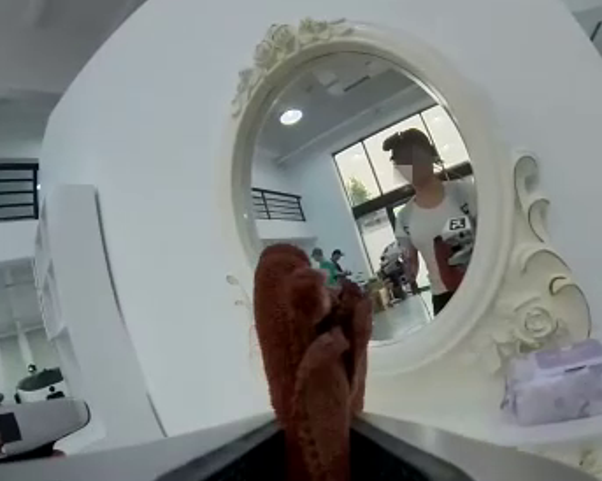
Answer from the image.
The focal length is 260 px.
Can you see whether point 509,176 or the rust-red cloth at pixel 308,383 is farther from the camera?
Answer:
point 509,176
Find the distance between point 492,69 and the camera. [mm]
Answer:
315 mm
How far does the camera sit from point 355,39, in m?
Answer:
0.41 m
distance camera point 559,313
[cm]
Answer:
25 cm
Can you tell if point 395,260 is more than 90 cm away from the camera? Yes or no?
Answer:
no
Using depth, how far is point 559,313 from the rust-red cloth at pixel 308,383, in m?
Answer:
0.38 m
